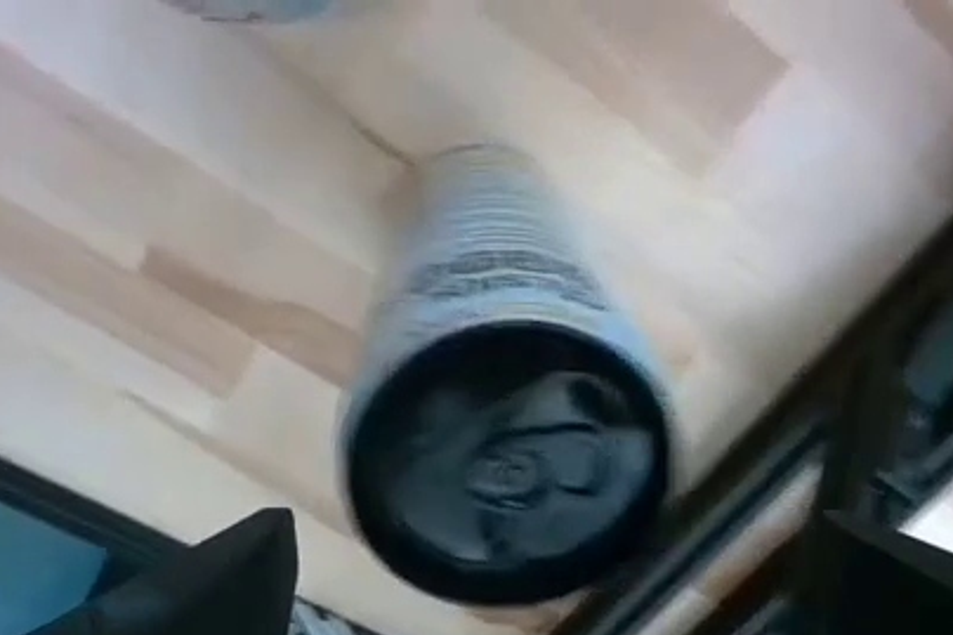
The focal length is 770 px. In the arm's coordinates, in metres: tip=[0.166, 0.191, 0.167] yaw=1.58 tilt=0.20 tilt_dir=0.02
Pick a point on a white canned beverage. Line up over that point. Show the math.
White canned beverage: pixel (505, 433)
Spot straight below the gripper: (559, 437)
Gap right in the image ≈ -0.009 m
Gap up in the image ≈ 0.000 m
Image right, in the arm's axes = (cos(yaw), sin(yaw)) = (cos(1.58), sin(1.58)) = (-0.009, 1.000)
Image up, in the arm's axes = (-sin(yaw), cos(yaw)) = (-1.000, -0.009)
Move = gap right × image right + gap up × image up = -0.009 × (-0.009, 1.000) + 0.000 × (-1.000, -0.009) = (0.000, -0.009) m
Target = tip + move = (0.166, 0.191) + (0.000, -0.009) = (0.166, 0.182) m
Length of the move = √(0.000² + (-0.009)²) = 0.009 m
Lined up to begin with (within 0.02 m)? 0.009 < 0.02, so yes
